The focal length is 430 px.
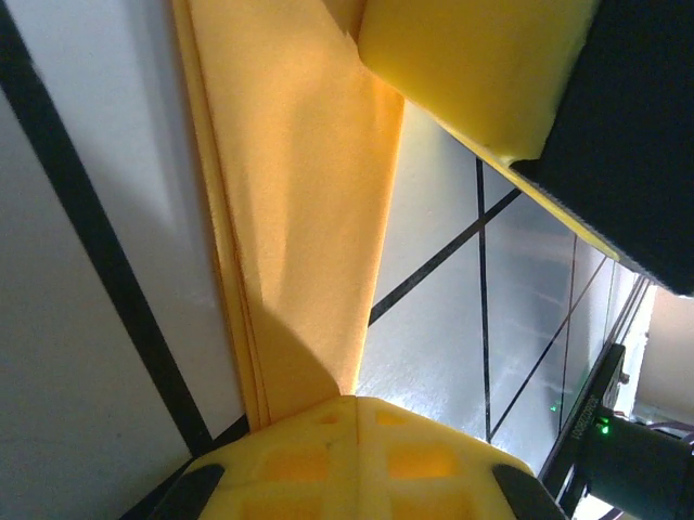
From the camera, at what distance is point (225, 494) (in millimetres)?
57

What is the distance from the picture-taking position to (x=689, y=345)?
55.4 cm

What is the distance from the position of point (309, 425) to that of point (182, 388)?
0.024 meters

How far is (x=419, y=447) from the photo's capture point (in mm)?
72

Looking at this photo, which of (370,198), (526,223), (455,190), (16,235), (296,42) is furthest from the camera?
(526,223)

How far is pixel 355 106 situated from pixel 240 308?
4.2 centimetres

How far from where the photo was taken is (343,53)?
75 millimetres

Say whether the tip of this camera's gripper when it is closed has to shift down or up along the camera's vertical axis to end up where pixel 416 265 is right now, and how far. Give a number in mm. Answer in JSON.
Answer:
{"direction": "up", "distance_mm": 33}

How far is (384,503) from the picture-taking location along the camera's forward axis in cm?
5.6

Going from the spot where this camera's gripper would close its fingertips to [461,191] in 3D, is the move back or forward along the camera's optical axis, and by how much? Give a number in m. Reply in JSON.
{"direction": "forward", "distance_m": 0.026}

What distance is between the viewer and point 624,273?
34.8 cm

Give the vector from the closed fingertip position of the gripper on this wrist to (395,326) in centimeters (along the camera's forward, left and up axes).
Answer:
(1.4, -1.1, 1.8)

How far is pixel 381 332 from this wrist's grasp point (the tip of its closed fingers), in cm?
2.2

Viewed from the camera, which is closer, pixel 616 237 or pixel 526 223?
pixel 616 237

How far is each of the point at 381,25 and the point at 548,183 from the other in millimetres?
38

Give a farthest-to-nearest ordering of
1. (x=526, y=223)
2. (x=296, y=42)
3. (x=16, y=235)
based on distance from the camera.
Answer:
(x=526, y=223), (x=296, y=42), (x=16, y=235)

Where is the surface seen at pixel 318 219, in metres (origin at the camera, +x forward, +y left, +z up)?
(0.080, 0.005, 0.008)

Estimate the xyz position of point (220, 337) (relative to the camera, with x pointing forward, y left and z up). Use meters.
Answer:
(0.070, 0.020, -0.012)

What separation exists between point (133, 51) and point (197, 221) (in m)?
0.023

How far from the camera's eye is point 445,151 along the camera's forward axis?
0.109m

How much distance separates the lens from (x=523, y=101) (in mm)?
58

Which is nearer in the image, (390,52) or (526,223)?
(390,52)

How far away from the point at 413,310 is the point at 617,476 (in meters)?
0.278

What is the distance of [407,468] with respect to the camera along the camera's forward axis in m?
0.072

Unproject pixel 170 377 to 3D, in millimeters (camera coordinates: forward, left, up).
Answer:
(65, 26, -17)

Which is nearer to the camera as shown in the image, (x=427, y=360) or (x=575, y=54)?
(x=575, y=54)
